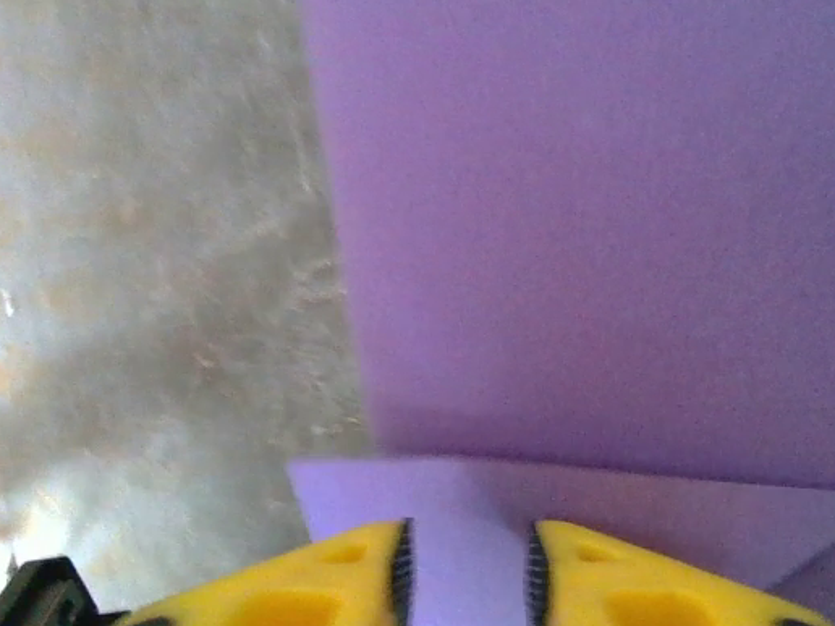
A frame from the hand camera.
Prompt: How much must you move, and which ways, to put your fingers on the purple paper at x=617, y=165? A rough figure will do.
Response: 2 centimetres right / 5 centimetres up / 2 centimetres forward

